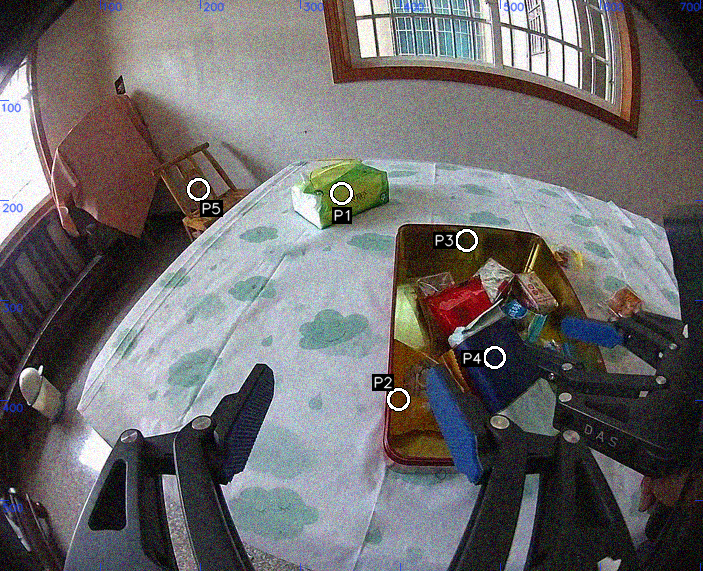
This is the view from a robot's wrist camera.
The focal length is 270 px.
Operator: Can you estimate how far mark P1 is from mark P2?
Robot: around 30.4 cm
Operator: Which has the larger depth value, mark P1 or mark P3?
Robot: mark P1
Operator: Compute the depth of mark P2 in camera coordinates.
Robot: around 16.8 cm
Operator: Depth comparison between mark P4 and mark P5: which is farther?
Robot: mark P5
